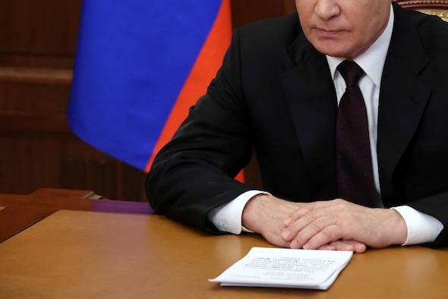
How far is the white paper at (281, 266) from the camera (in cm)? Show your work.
Endpoints: (209, 280), (352, 252)
Actual size ≈ 18.9 cm
Size in pixels = sqrt((352 - 209)^2 + (280 - 252)^2) = 146 px
Focal length ≈ 2470 px
Distance from the camera = focal length * actual size / size in pixels = 2470 * 18.9 / 146 = 319.7 cm
